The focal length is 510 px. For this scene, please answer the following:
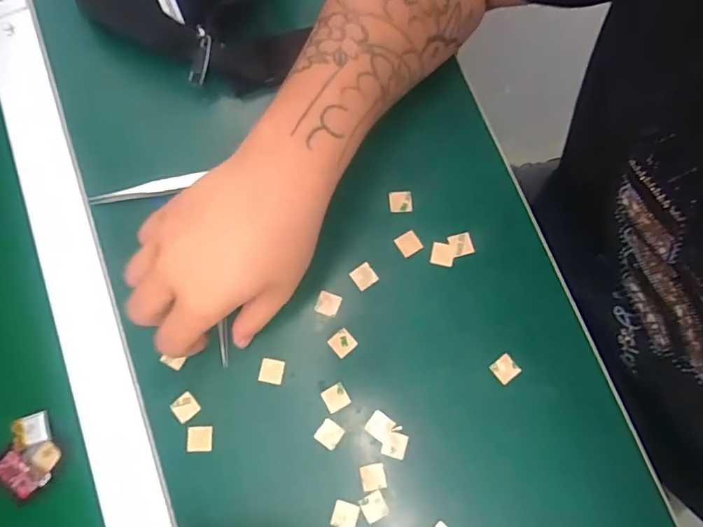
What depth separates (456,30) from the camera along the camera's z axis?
34.3 cm

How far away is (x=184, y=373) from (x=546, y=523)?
0.254 meters

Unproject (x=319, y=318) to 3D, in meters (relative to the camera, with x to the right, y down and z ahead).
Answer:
(-0.022, 0.038, 0.354)

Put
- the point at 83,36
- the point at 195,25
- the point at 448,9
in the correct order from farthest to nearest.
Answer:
the point at 83,36 → the point at 195,25 → the point at 448,9

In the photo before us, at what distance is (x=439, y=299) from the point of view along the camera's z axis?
36.0 cm

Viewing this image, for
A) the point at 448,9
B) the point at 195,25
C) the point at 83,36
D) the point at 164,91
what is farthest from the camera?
the point at 164,91

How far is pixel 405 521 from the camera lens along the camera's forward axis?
0.327m

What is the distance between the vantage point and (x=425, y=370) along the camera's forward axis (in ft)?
1.142

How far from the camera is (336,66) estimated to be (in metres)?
0.295

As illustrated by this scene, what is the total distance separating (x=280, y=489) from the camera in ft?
1.082

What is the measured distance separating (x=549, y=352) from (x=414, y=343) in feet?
0.296

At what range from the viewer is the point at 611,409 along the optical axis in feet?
1.104

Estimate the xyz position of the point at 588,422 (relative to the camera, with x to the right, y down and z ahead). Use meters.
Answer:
(0.155, 0.104, 0.336)

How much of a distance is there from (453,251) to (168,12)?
0.257 metres

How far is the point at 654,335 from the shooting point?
32.9cm

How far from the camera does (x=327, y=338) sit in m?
0.352

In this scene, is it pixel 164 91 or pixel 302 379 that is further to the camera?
pixel 164 91

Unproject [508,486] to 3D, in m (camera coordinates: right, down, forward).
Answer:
(0.102, 0.144, 0.333)

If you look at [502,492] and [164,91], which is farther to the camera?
[164,91]

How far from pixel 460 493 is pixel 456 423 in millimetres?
43

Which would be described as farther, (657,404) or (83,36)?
(83,36)

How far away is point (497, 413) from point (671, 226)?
0.513 ft

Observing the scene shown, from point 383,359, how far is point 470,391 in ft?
0.204
